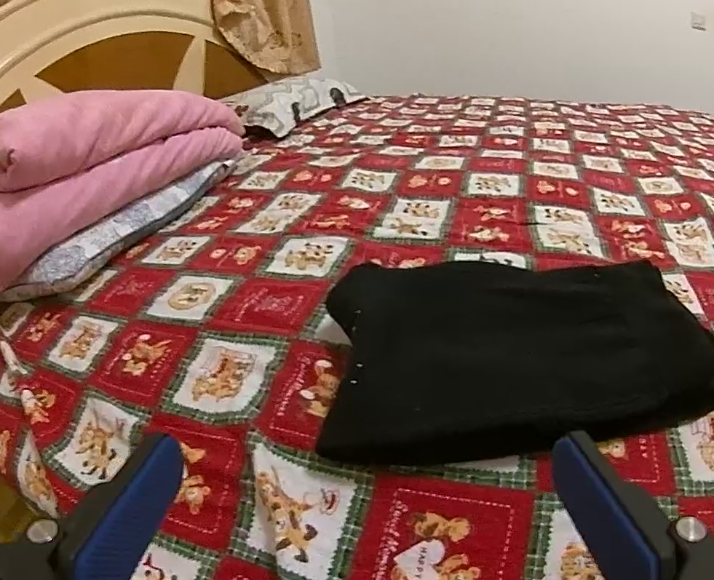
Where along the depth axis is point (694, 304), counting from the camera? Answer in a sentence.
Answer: That's 0.348 metres.
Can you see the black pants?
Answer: Yes
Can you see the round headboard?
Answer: Yes
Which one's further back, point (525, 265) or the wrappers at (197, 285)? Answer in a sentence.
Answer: I can't see the wrappers here.
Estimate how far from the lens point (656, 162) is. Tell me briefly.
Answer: 0.707 metres.
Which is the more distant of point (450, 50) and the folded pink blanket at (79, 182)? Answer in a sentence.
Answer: That's point (450, 50).
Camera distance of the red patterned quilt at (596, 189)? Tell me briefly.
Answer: Maybe 0.605 metres.
